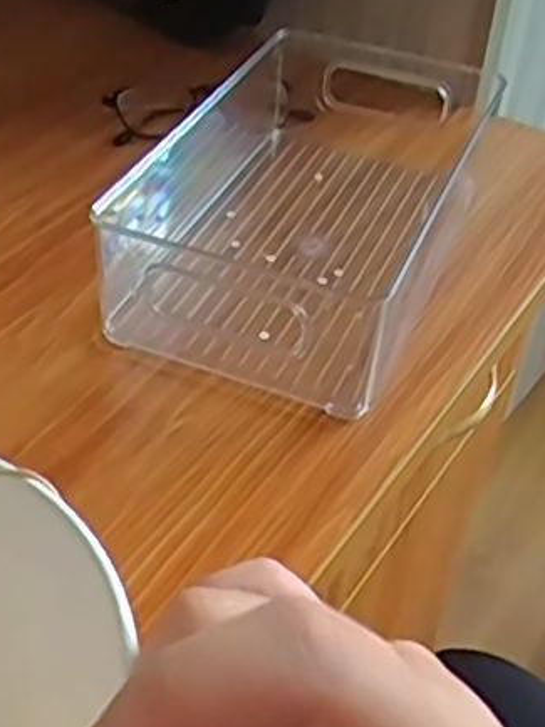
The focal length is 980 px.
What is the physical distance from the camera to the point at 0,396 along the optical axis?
0.474 metres

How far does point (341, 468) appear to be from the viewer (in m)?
0.445

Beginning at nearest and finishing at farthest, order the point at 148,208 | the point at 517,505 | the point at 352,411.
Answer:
the point at 352,411, the point at 148,208, the point at 517,505

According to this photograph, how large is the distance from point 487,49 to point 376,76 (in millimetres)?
119

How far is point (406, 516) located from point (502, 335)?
158 mm

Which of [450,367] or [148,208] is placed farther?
[148,208]

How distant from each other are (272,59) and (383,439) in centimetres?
30.1

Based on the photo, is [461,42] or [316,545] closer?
[316,545]

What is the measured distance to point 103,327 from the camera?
1.668 ft

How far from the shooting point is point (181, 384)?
48.6 centimetres

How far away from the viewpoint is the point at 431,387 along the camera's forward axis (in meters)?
0.503

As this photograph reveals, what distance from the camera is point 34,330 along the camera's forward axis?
0.510m

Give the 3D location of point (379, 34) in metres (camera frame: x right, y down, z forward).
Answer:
(0.081, -0.248, 0.738)

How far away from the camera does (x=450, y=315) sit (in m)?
0.535

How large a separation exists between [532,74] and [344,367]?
53.3cm

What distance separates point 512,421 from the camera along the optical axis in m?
1.435

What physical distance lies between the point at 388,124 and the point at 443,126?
4.5 cm

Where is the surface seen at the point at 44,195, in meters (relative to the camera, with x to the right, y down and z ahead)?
(-0.144, -0.106, 0.609)

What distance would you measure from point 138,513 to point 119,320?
0.118 metres

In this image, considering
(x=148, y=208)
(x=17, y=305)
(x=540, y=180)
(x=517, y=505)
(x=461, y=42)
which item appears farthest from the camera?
(x=517, y=505)

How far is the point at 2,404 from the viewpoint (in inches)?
18.51

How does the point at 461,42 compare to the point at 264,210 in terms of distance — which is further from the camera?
the point at 461,42

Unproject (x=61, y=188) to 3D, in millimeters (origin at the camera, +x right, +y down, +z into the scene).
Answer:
(-134, -111, 612)
